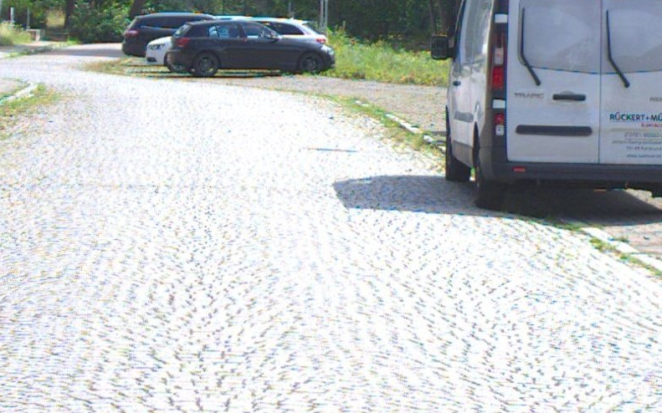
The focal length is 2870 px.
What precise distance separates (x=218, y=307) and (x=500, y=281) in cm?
256

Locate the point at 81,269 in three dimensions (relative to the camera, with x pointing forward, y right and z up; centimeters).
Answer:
(1645, -143, -36)

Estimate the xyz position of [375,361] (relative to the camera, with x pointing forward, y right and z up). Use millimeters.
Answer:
(12819, 198, -685)

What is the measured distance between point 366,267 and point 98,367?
5.18 meters

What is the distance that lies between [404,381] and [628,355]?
1.94m

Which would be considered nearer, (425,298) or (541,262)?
(425,298)

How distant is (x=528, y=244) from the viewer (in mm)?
19724

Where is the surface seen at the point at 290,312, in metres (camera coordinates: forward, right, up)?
(14.52, -0.20, -0.53)

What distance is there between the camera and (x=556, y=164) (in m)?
23.4

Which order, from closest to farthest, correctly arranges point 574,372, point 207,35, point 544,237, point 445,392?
1. point 445,392
2. point 574,372
3. point 544,237
4. point 207,35

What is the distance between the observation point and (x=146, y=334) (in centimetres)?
1342

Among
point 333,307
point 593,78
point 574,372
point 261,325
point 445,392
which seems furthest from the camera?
point 593,78

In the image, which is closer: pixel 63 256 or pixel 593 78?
pixel 63 256

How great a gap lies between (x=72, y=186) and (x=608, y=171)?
449 cm

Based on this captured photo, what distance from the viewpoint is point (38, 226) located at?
64.4 feet

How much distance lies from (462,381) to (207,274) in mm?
4413

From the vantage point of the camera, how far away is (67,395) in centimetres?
1126

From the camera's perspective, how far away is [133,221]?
20.3 meters

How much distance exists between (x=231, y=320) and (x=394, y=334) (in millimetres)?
844

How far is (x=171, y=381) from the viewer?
1189cm

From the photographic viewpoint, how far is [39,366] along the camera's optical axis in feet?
39.8

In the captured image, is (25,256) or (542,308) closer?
(542,308)

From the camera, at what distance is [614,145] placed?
2339cm
